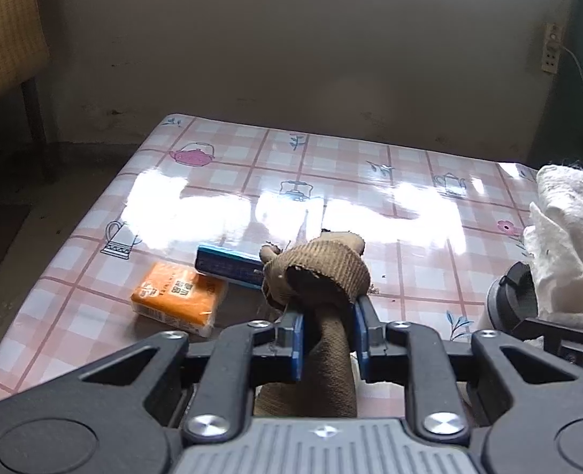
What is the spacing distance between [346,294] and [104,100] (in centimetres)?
122.7

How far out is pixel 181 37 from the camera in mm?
989

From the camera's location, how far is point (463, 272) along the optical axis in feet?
1.357

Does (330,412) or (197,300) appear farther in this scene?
(197,300)

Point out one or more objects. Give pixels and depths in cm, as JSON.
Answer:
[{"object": "blue flat pack", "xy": [229, 265], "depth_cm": 34.5}, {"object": "pink checked tablecloth", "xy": [384, 182], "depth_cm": 53.3}, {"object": "orange tissue pack", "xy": [178, 292], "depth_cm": 33.6}, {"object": "brown ribbed cloth", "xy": [325, 273], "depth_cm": 13.3}]

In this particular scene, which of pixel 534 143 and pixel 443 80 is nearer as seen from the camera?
pixel 443 80

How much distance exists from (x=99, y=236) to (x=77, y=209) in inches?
31.64

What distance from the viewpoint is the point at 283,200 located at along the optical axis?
1.593 ft

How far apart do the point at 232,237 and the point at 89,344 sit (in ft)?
0.630

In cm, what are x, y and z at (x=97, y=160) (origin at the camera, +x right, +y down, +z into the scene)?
(-66.1, -24.9, 122.1)

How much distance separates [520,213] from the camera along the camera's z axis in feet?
1.651

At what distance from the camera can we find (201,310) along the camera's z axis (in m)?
0.328

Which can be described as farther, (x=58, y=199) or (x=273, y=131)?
(x=58, y=199)

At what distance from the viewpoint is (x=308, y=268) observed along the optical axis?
134 mm

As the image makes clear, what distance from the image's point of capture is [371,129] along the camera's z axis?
117.7 centimetres

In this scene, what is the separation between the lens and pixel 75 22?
3.060 feet

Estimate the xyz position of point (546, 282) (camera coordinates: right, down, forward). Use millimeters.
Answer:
(106, 20, 141)

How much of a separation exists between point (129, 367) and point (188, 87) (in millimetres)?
1139
